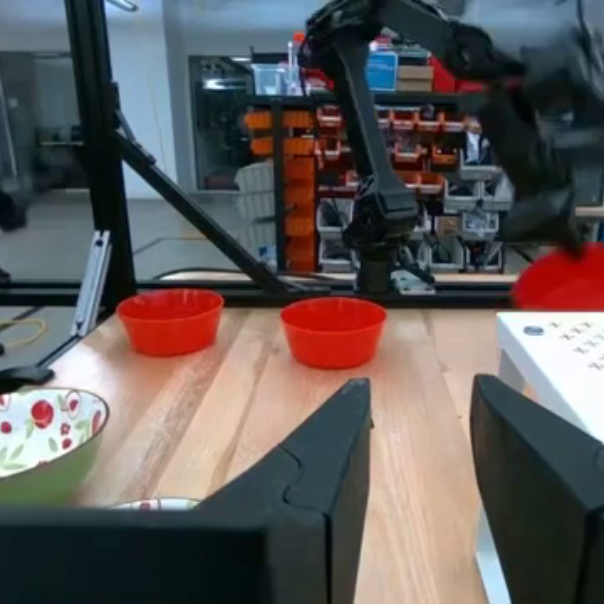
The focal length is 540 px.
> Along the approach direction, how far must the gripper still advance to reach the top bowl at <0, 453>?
23.3 centimeters
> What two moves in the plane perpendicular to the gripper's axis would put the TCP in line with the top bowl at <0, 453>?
27.8 centimeters to the left, 18.3 centimeters down
